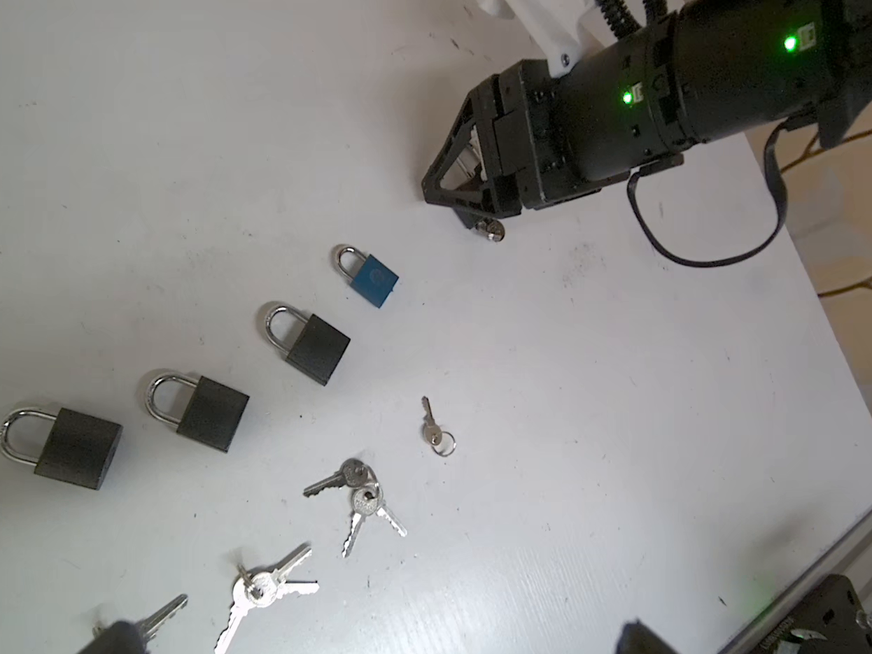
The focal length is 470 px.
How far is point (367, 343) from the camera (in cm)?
30.3
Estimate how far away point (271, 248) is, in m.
0.294
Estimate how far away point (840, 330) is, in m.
0.524
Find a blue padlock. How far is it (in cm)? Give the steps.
Pixel: (371, 281)
Edge pixels: (334, 248), (389, 293)
Apparent span = √((389 - 334)² + (293 - 248)²) = 71 px
Actual span ≈ 4.5 cm
Distance = focal length · actual span / apparent span = 470 · 4.5 / 71 = 29.8 cm
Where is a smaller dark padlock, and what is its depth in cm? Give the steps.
Pixel: (315, 354)
Edge pixels: (288, 362), (318, 317)
Apparent span = √((318 - 288)² + (362 - 317)²) = 54 px
Actual span ≈ 3.1 cm
Distance = focal length · actual span / apparent span = 470 · 3.1 / 54 = 27.0 cm
